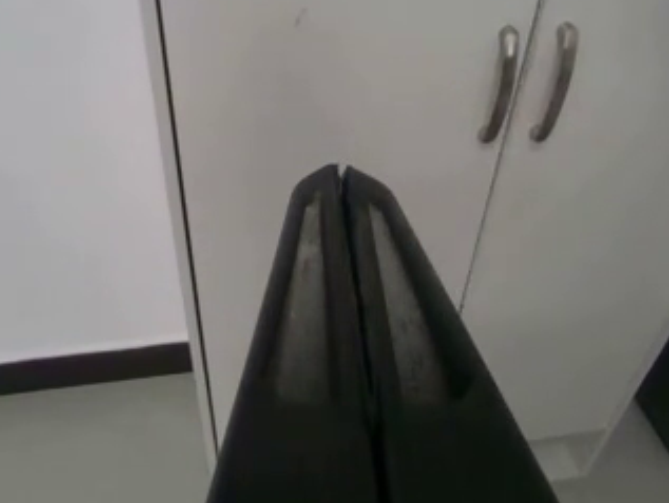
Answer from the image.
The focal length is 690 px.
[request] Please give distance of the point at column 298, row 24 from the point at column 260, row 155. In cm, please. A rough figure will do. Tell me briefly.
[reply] The point at column 298, row 24 and the point at column 260, row 155 are 9 centimeters apart.
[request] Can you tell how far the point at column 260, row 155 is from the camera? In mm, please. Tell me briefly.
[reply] The depth of the point at column 260, row 155 is 444 millimeters.
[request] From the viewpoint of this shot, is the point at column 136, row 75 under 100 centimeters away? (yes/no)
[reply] Yes.
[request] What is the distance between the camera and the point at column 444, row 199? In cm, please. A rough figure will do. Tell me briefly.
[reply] The point at column 444, row 199 has a depth from the camera of 52 centimeters.
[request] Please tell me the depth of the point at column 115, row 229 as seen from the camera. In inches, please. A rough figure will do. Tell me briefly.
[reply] From the lens, the point at column 115, row 229 is about 31 inches away.
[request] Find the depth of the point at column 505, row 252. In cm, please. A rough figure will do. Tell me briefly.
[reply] Along the camera's viewing axis, the point at column 505, row 252 is 58 centimeters out.
